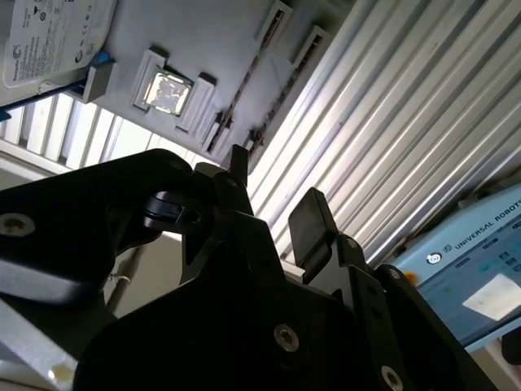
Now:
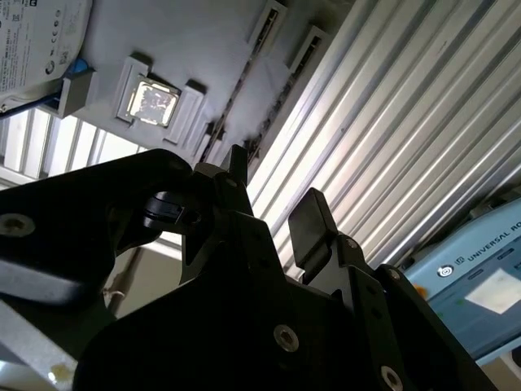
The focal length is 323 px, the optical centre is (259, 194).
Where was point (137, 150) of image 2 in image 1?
[150, 137]
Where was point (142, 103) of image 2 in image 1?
[157, 92]
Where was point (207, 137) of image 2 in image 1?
[217, 125]
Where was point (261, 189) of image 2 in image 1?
[263, 179]
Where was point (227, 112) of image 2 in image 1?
[235, 103]
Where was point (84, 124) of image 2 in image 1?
[103, 111]
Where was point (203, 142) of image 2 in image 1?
[212, 130]
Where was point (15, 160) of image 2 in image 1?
[37, 143]
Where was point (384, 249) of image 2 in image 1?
[378, 238]
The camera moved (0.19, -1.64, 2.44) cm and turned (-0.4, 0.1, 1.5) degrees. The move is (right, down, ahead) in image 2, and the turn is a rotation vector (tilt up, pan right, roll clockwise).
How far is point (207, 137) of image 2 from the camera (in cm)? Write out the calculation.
Match in image 1: (217, 125)
Lens distortion: small
Without the rotation = (217, 125) rotated by (0.4, -0.1, -1.5) degrees = (215, 124)
Disparity in y = 124 - 137 = -13 px
Pixels from centre = 124 - 194 = -70 px
Depth = (focal length * move down - pixels from centre * move ahead) / disparity = (323 * (-1.64) - (-70) * 2.44) / (-13) = (-529.72 - (-170.8)) / (-13) = -358.92 / (-13) = 27.6 cm
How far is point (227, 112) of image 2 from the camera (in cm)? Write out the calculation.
Match in image 1: (235, 103)
Lens distortion: small
Without the rotation = (235, 103) rotated by (0.4, -0.1, -1.5) degrees = (232, 101)
Disparity in y = 101 - 112 = -11 px
Pixels from centre = 101 - 194 = -93 px
Depth = (focal length * move down - pixels from centre * move ahead) / disparity = (323 * (-1.64) - (-93) * 2.44) / (-11) = (-529.72 - (-226.92)) / (-11) = -302.8 / (-11) = 27.5 cm
